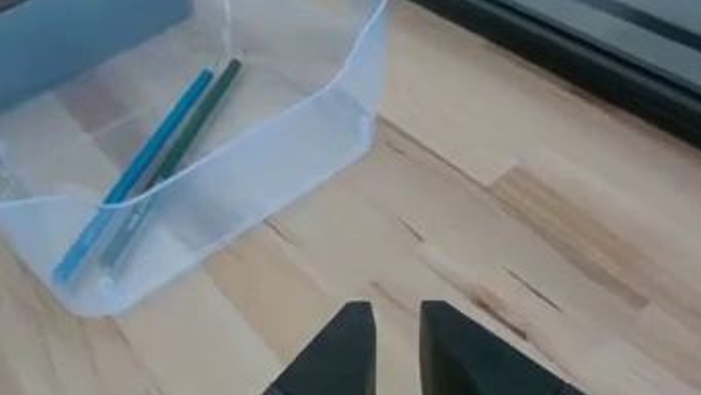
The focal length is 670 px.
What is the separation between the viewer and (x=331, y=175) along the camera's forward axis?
1.118ft

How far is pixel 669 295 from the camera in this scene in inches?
10.91

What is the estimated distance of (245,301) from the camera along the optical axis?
29.0 centimetres

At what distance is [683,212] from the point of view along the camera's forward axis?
1.012ft

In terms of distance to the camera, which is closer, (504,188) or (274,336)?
(274,336)

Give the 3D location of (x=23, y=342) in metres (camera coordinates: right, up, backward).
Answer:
(-0.141, -0.063, -0.281)

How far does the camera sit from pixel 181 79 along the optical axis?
0.407 meters

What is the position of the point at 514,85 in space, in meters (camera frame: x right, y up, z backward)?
(0.094, 0.064, -0.385)

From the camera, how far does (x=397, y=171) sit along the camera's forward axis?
0.340 meters

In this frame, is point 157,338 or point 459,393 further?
point 157,338

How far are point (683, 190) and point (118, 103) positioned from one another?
0.311 metres

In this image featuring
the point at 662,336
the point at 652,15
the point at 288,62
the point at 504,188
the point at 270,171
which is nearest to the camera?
the point at 662,336

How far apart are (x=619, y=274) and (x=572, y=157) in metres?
0.075

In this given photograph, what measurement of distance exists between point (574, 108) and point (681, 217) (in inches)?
3.47

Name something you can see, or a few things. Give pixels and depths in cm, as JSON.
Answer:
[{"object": "blue pencil", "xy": [155, 145], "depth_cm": 35.2}]

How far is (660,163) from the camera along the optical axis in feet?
1.091

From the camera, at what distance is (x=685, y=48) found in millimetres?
1887

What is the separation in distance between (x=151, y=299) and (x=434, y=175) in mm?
149
